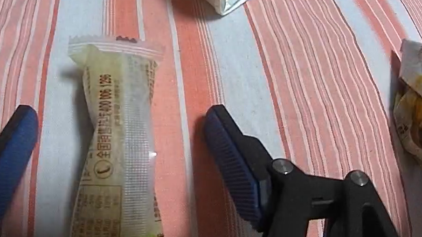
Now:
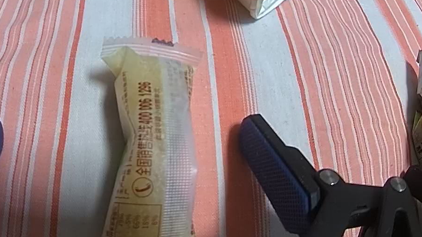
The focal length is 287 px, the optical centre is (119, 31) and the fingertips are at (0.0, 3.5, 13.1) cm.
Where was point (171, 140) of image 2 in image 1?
[129, 126]
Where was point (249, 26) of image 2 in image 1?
[216, 23]
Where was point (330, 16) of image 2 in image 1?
[299, 9]
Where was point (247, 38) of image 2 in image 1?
[214, 34]
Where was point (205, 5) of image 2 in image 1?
[172, 4]
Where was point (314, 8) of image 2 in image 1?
[282, 2]
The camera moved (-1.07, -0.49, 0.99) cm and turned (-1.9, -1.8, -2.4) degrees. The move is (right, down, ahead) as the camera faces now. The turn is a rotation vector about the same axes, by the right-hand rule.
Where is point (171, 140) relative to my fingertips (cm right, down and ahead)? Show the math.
In image 1: (129, 126)
Lens distortion: small
Without the rotation = (129, 126) rotated by (1.9, 1.8, 2.4) degrees = (134, 116)
Disparity in x = 134 − 171 = -37 px
Pixels from centre = 134 − 119 = 15 px
Depth = (focal length × move right − pixels from centre × move ahead) / disparity = (287 × (-1.07) − 15 × 0.99) / (-37) = (-307.09 − 14.85) / (-37) = -321.94 / (-37) = 8.7 cm
Right of the camera ≈ 1.7 cm
Down from the camera ≈ 3.6 cm
From the fingertips = (right, down, depth) − fingertips = (1.7, 3.6, 8.7) − (0.0, 3.5, 13.1) = (1.7, 0.1, -4.4) cm
Between the fingers? maybe
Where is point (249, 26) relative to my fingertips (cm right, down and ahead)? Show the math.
In image 1: (216, 23)
Lens distortion: too large to triangulate
Estimated depth ≈ 14.3 cm
Right of the camera ≈ 7.0 cm
Down from the camera ≈ -0.2 cm
From the fingertips = (right, down, depth) − fingertips = (7.0, -0.2, 14.3) − (0.0, 3.5, 13.1) = (7.0, -3.7, 1.2) cm
Between the fingers? no
